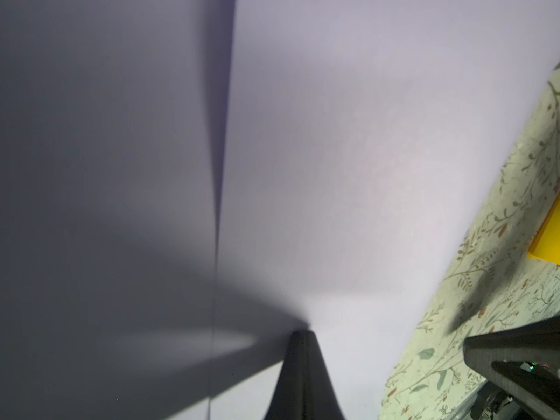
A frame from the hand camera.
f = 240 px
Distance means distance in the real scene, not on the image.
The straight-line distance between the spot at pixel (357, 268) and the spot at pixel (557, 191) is 21 cm.
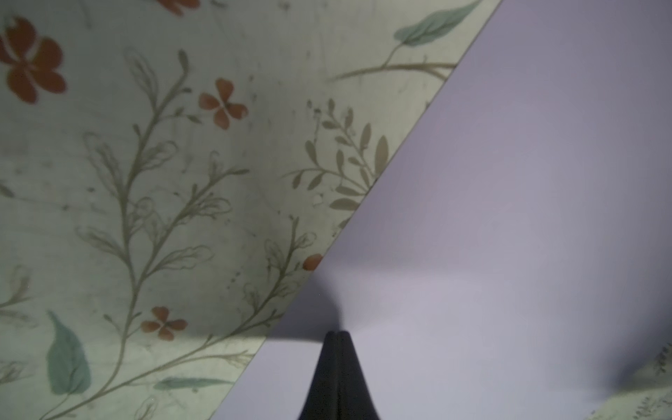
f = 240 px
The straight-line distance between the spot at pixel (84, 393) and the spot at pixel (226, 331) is 6 cm.
